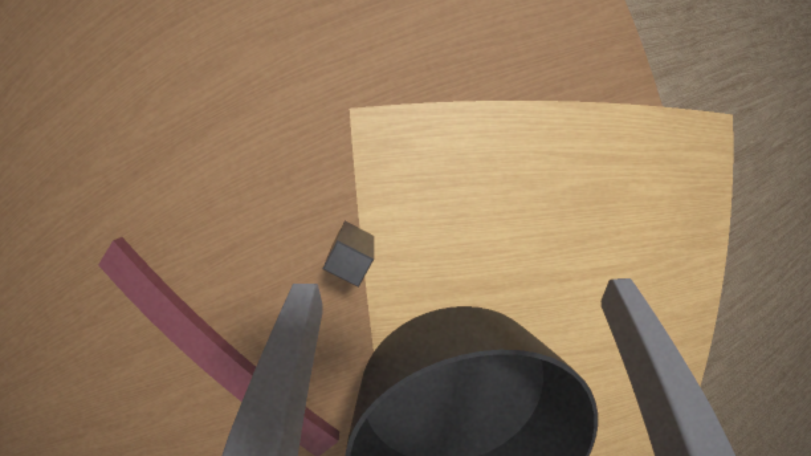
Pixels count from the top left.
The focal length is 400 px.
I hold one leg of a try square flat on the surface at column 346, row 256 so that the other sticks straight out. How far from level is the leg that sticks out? 89°
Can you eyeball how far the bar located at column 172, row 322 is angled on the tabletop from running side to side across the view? 46°
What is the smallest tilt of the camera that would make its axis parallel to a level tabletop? 78°
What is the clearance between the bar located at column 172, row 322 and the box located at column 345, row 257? 9.7 cm
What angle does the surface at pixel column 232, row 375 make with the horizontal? 0°
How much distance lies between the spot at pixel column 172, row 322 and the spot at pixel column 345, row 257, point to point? 13.3 cm
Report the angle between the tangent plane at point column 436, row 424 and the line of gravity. 90°
